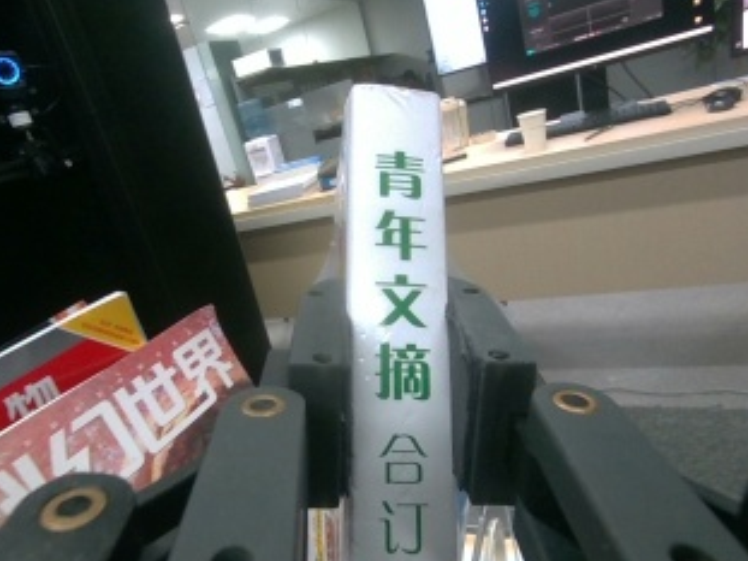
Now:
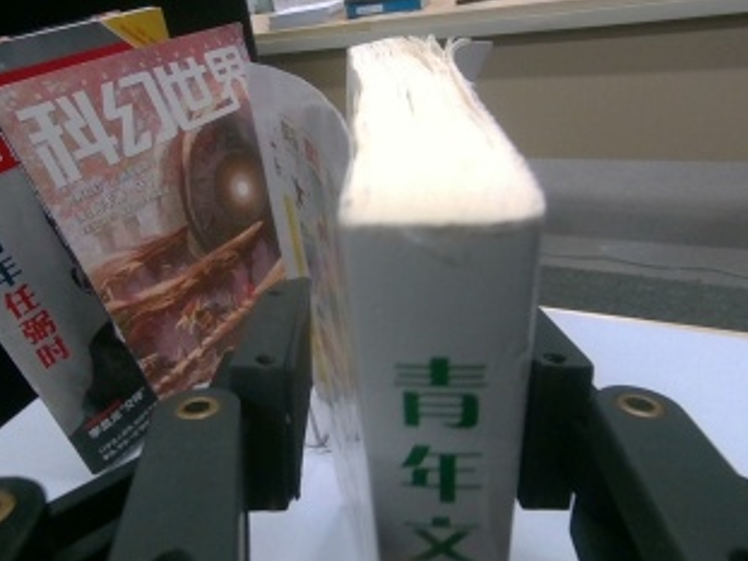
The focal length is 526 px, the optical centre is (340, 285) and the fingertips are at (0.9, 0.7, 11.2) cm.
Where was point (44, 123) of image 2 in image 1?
out of view
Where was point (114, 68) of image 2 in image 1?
[65, 411]
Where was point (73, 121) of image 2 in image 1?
[12, 497]
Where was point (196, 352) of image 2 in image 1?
out of view
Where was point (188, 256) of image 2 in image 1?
out of view
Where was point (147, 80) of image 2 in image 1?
[107, 410]
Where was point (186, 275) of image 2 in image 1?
out of view
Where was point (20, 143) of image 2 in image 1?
out of view
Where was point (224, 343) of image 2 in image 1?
out of view
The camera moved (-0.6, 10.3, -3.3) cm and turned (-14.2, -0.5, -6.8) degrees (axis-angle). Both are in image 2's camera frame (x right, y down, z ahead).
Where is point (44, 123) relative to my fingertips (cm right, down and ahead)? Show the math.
Match in image 1: out of view, so can't triangulate
Depth by eye ≈ 26.4 cm
Right of the camera ≈ -15.0 cm
Down from the camera ≈ -8.2 cm
Offset = (right, down, depth) - fingertips = (-15.0, -8.2, 26.4) - (0.9, 0.7, 11.2) = (-15.9, -8.9, 15.2) cm
Would the fingertips close on that exact spot? no
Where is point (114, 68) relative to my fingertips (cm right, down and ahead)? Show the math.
Match in image 1: (65, 411)
Lens distortion: small
With the camera's turn undone = (65, 411) rotated by (14.2, 0.5, 6.8) degrees = (71, 246)
Parallax in y = 246 - 68 = 178 px
Pixels from centre = 246 - 285 = -39 px
Depth = (focal length * move down - pixels from centre * move ahead) / parallax = (526 * 10.3 - (-39) * (-3.3)) / 178 = (5417.8 - 128.7) / 178 = 5289.1 / 178 = 29.7 cm
Right of the camera ≈ -12.9 cm
Down from the camera ≈ -12.4 cm
Offset = (right, down, depth) - fingertips = (-12.9, -12.4, 29.7) - (0.9, 0.7, 11.2) = (-13.8, -13.1, 18.5) cm
Would the fingertips close on that exact spot? no
